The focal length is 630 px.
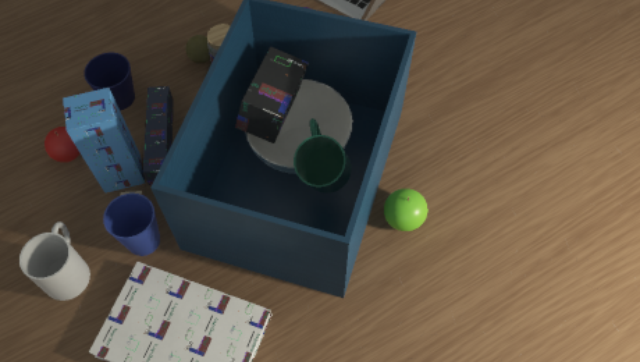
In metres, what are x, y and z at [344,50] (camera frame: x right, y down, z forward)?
(0.042, -0.229, 1.133)

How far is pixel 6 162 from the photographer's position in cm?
119.0

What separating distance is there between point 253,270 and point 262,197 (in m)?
0.146

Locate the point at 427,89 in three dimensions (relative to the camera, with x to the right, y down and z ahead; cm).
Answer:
(21.2, -17.9, 127.4)

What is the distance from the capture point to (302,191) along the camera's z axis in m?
1.154

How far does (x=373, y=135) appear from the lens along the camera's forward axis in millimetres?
1215

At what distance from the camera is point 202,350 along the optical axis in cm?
97.8

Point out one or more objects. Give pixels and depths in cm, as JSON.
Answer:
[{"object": "box", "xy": [157, 130], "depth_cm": 117.1}, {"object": "cup", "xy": [131, 222], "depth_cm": 109.5}]

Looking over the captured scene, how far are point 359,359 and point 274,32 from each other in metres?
0.590

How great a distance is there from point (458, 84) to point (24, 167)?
863mm

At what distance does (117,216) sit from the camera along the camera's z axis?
1058 millimetres

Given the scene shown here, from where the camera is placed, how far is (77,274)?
3.344 feet

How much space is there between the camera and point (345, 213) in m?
1.131

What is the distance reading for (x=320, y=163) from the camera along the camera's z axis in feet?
3.555
